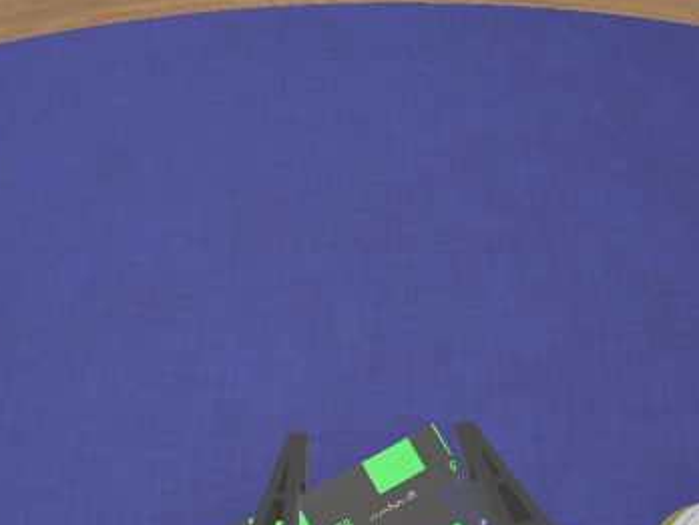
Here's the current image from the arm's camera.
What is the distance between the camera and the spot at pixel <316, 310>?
31.4 cm.

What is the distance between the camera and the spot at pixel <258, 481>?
26.9 cm.

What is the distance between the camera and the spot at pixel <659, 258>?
31.6 cm.

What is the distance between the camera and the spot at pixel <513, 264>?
32.0 cm.

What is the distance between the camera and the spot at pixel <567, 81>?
39.1 cm.

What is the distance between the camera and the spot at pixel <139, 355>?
30.6 cm.

